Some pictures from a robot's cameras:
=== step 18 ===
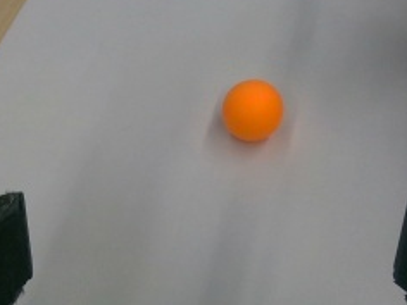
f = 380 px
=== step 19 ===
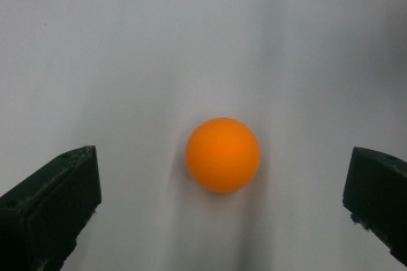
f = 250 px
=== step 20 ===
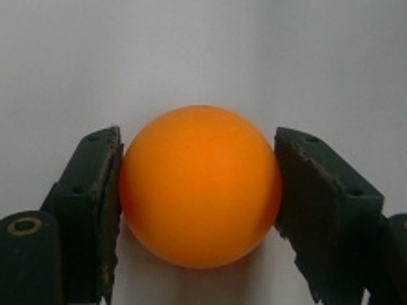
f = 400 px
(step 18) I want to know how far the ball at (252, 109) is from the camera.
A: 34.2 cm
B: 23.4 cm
B
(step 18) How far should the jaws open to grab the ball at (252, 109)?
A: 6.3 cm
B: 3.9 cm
B
